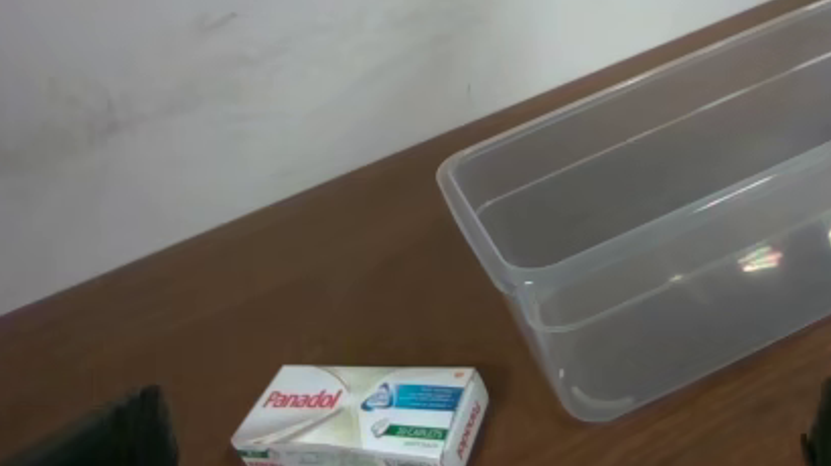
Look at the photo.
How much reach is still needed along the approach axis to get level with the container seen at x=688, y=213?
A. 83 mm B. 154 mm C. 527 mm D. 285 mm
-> B
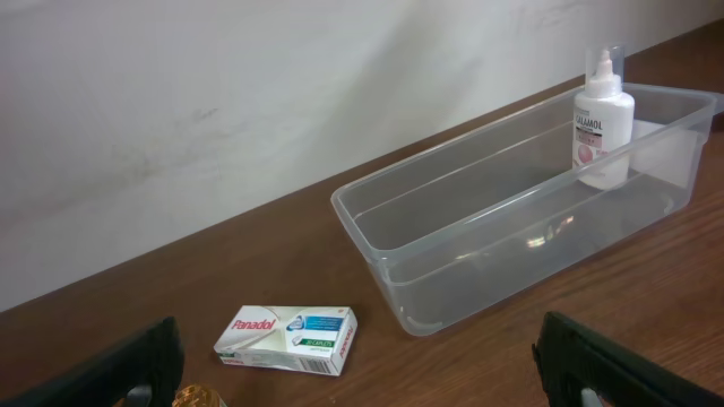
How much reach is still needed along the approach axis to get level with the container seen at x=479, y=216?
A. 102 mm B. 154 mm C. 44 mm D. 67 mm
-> B
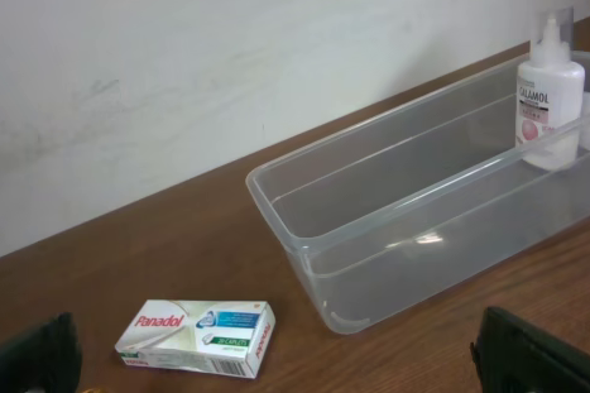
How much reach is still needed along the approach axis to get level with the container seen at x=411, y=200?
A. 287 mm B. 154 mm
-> B
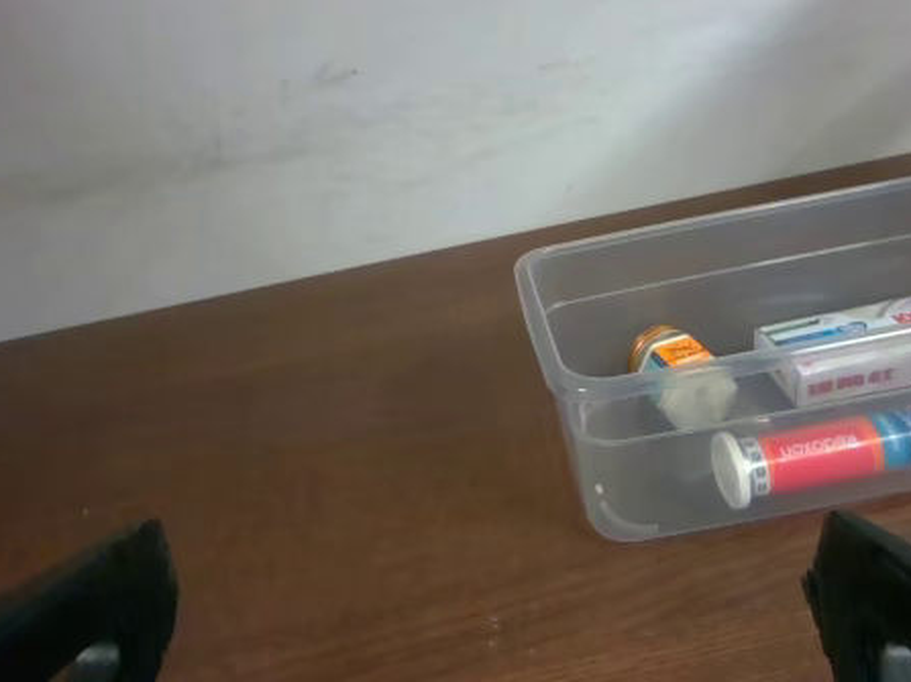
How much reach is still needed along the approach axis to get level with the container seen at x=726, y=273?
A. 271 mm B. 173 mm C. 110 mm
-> A
